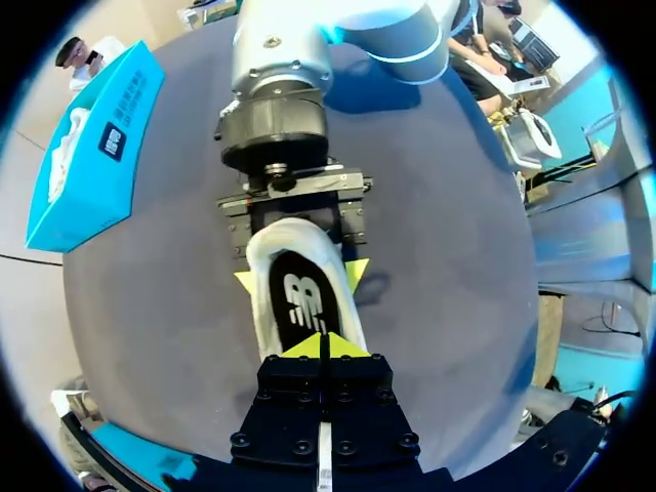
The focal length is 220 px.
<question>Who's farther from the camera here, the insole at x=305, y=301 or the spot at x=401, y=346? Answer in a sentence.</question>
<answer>Seen from the camera, of the insole at x=305, y=301 and the spot at x=401, y=346 the further one is the spot at x=401, y=346.</answer>
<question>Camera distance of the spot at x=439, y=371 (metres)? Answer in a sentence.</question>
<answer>The z-distance from the camera to the spot at x=439, y=371 is 0.223 metres.</answer>
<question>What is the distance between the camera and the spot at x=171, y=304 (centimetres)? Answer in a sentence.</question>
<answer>From the viewpoint of this photo, the spot at x=171, y=304 is 21.8 centimetres away.</answer>
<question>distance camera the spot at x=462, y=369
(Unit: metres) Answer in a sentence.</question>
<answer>The spot at x=462, y=369 is at a depth of 0.224 metres.</answer>
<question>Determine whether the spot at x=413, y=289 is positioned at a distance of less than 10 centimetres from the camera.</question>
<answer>No.</answer>
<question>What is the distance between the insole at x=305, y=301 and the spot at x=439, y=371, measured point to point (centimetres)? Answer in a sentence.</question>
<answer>Measured in 3D, the distance from the insole at x=305, y=301 to the spot at x=439, y=371 is 20.3 centimetres.</answer>
